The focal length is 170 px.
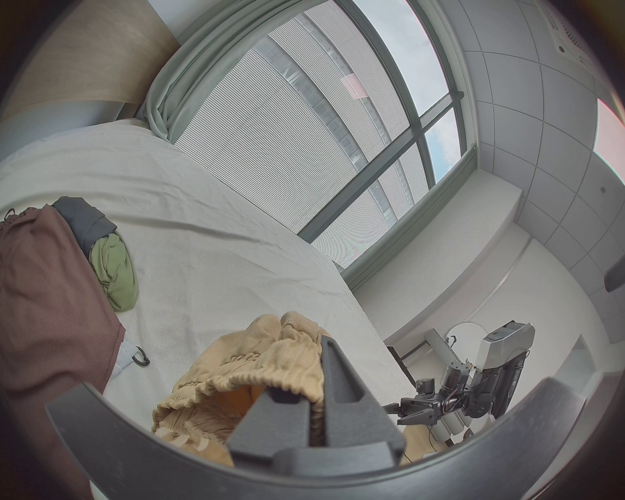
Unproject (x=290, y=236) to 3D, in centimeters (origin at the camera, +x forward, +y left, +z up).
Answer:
(125.6, 16.3, 10.8)

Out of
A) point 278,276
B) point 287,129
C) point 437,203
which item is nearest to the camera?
point 278,276

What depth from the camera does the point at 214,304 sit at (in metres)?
0.346

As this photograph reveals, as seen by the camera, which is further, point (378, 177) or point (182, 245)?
point (378, 177)

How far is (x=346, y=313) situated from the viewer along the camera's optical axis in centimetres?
93.3

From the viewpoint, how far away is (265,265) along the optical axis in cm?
66.2

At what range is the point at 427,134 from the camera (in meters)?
1.315

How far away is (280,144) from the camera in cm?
105.5

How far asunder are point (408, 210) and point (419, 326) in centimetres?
165.6

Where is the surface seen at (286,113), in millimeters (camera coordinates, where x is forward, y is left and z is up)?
(928, 171, 917)

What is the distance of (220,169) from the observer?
994mm

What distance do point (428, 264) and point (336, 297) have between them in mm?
1454

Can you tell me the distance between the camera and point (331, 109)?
100.8 centimetres

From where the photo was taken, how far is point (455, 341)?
1649 millimetres

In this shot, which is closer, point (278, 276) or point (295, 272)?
point (278, 276)

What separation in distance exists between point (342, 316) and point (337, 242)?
99.2 centimetres

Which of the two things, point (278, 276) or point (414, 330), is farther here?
point (414, 330)

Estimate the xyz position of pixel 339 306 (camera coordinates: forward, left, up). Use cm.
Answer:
(95.4, -16.4, -32.8)

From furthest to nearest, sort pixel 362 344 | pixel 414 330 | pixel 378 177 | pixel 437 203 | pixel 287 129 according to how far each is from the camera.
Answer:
pixel 414 330 → pixel 437 203 → pixel 378 177 → pixel 287 129 → pixel 362 344

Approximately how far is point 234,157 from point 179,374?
1193 millimetres

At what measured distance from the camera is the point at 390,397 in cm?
54.6

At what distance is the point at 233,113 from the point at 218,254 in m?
0.947

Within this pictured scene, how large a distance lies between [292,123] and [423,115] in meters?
1.457
